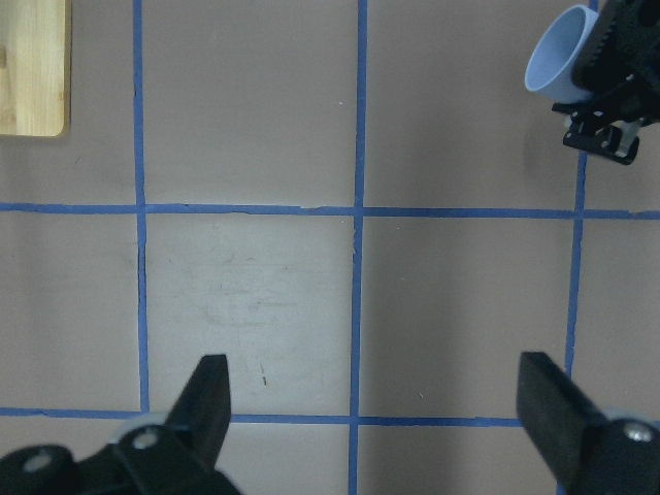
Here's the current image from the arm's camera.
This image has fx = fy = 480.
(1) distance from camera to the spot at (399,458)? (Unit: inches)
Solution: 21.6
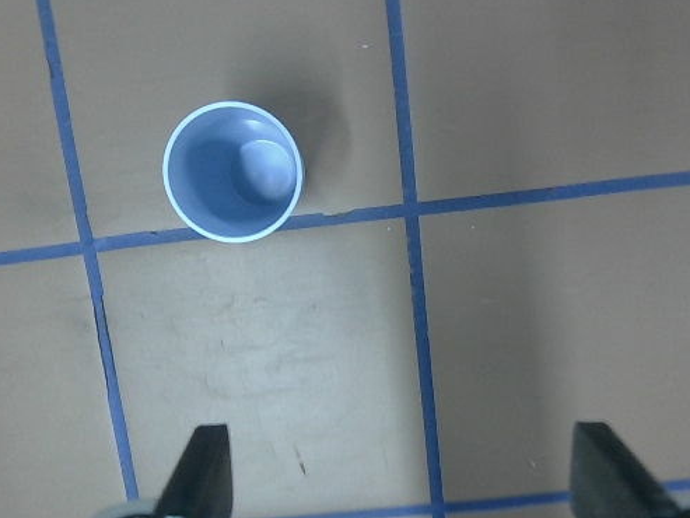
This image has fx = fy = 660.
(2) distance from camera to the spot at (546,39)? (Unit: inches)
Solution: 17.7
